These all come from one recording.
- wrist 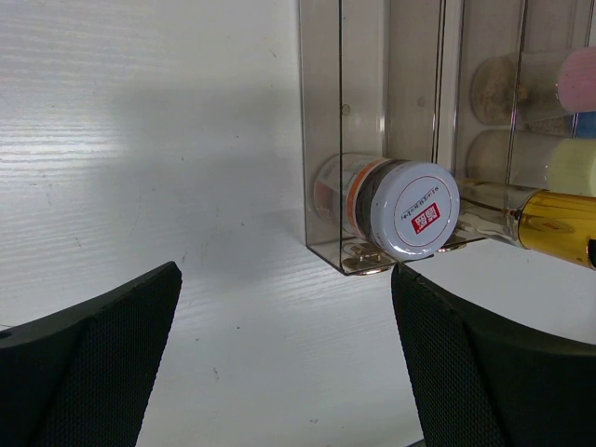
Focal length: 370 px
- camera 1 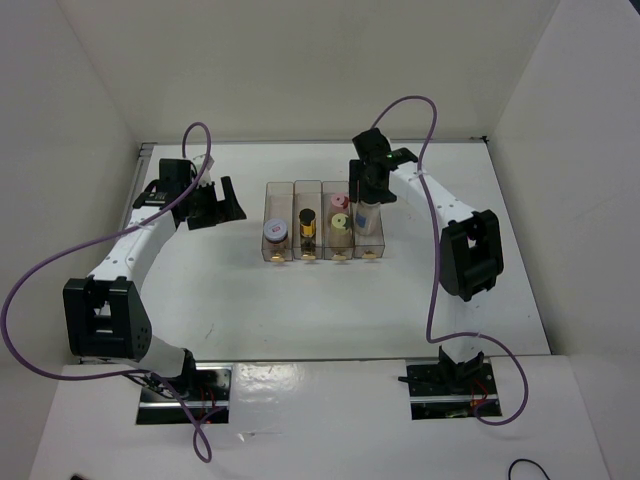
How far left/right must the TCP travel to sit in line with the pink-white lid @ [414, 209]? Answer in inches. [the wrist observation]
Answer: right: 3.0 inches
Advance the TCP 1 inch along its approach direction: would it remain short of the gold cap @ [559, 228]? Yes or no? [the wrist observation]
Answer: yes
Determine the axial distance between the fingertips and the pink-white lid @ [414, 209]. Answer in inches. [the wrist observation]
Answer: about 2.6 inches
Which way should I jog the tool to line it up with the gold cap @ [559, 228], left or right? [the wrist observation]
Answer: right
